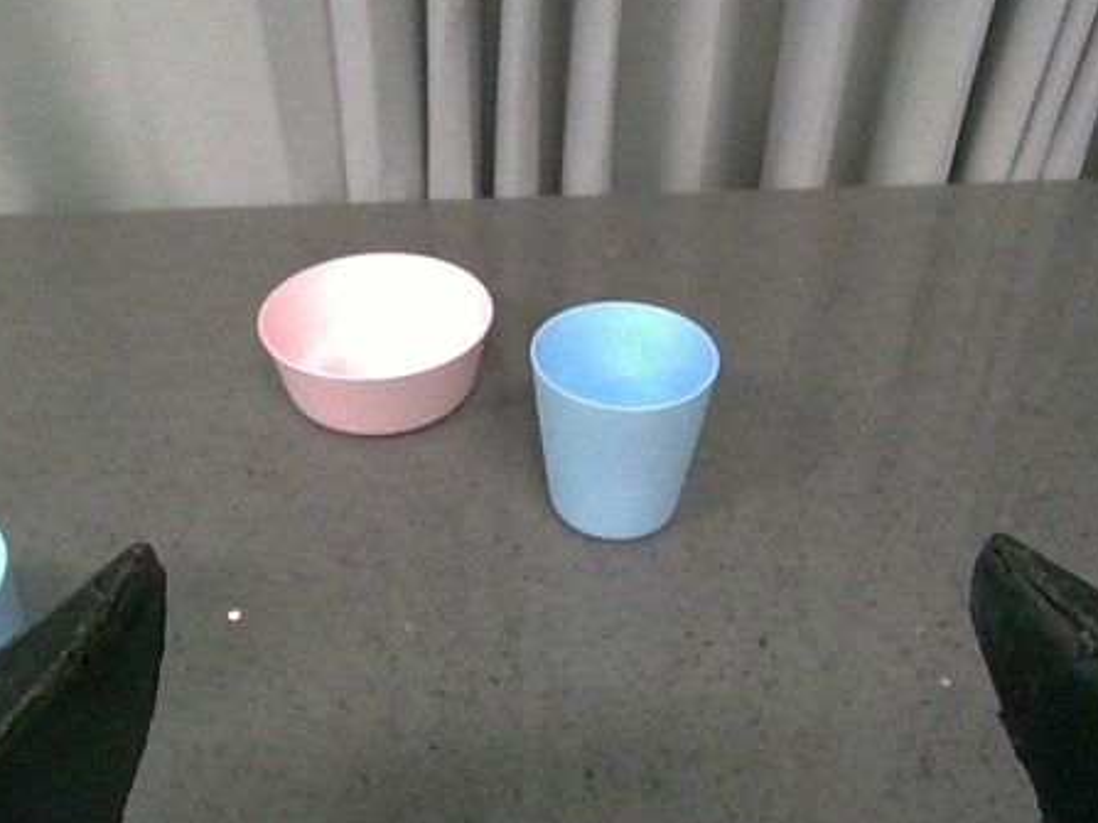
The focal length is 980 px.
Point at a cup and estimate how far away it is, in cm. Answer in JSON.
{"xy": [622, 372], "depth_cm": 44.9}
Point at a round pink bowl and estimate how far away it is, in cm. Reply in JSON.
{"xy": [372, 337], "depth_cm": 56.0}
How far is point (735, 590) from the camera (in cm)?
40.5
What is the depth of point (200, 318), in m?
0.59
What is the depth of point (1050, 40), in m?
0.66
